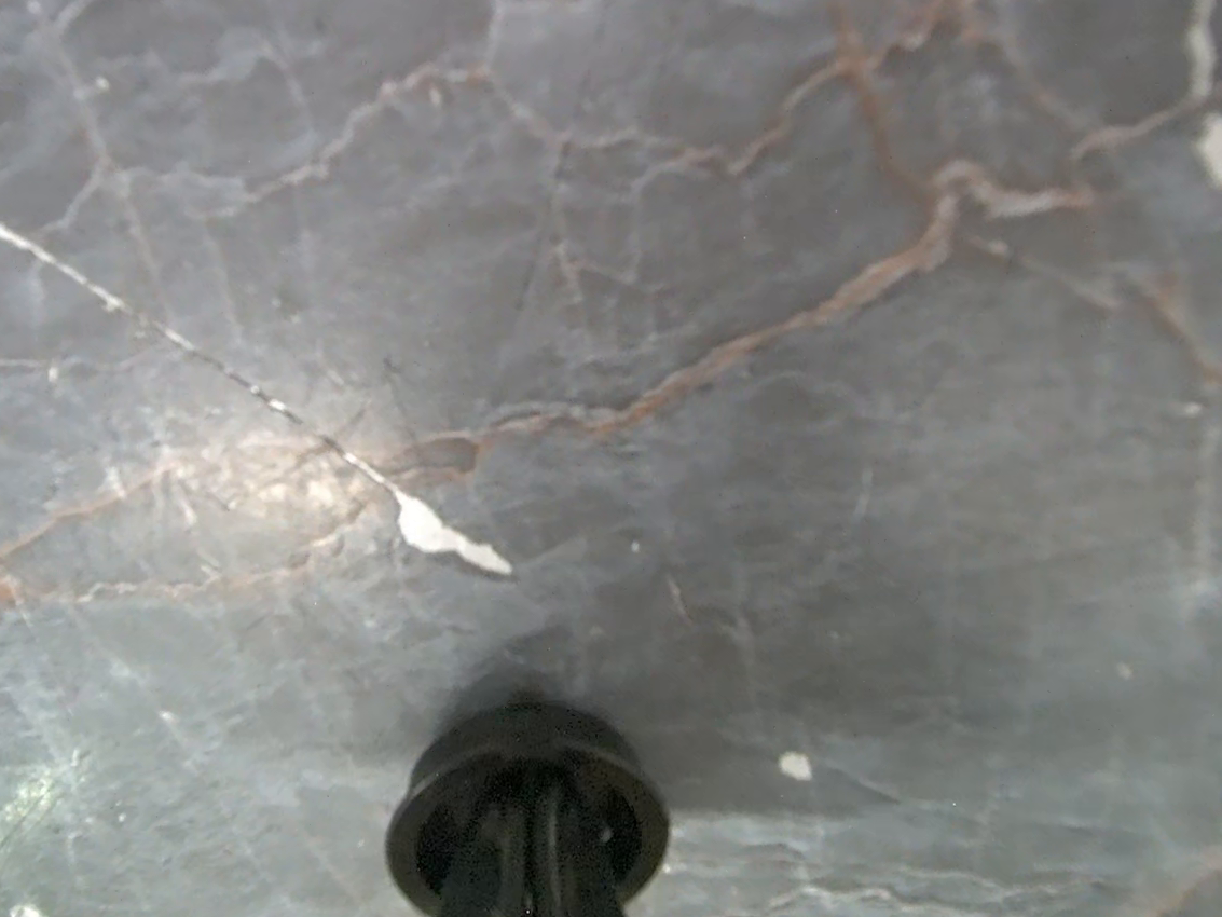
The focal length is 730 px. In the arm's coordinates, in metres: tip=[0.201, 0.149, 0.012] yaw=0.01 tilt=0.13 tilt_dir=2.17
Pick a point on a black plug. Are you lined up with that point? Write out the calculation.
Black plug: pixel (526, 761)
Going straight down, the gripper lands at: (565, 785)
Offset right in the image: about -0.005 m
Offset up in the image: about 0.011 m
Image right, in the arm's axes = (cos(yaw), sin(yaw)) = (cos(0.01), sin(0.01)) = (1.000, 0.010)
Image up, in the arm's axes = (-sin(yaw), cos(yaw)) = (-0.010, 1.000)
Move = offset right * image right + offset up * image up = -0.005 * (1.000, 0.010) + 0.011 * (-0.010, 1.000) = (-0.005, 0.011) m
Target = tip + move = (0.201, 0.149) + (-0.005, 0.011) = (0.196, 0.160) m
Distance to move = sqrt((-0.005)^2 + 0.011^2) = 0.012 m
Lined up (within 0.02 m)? 0.012 < 0.02, so yes
